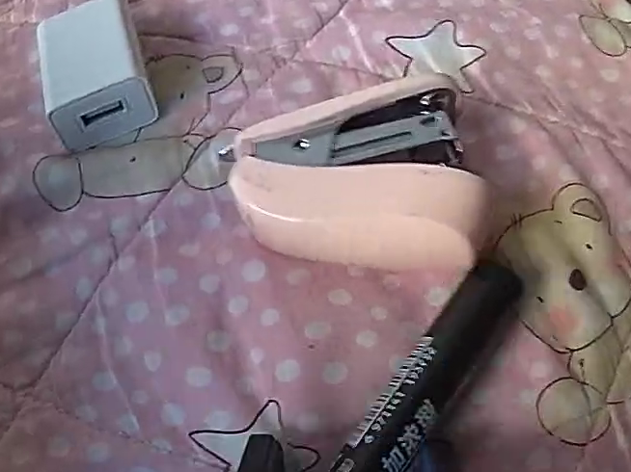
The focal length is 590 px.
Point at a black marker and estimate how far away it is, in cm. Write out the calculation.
Position in the image: (378, 456)
Edge pixels: (357, 432), (409, 469)
Size in the image = sqrt((409 - 357)**2 + (469 - 432)**2) = 64 px
True size ~ 1.3 cm
Depth = focal length * true size / size in the image = 590 * 1.3 / 64 = 12.0 cm
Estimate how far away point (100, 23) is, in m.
0.150
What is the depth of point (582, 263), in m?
0.144
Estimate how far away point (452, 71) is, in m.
0.166
